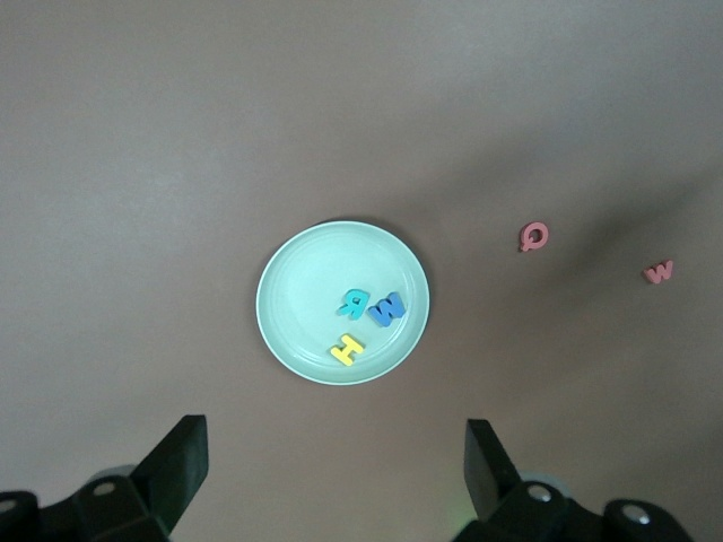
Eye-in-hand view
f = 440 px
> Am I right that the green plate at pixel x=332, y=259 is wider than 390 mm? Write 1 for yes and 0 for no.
0
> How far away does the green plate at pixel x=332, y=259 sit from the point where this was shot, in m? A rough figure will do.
0.51 m
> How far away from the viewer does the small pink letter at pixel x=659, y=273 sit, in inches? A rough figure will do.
22 in
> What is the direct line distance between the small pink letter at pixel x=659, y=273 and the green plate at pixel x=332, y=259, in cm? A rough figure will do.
43 cm
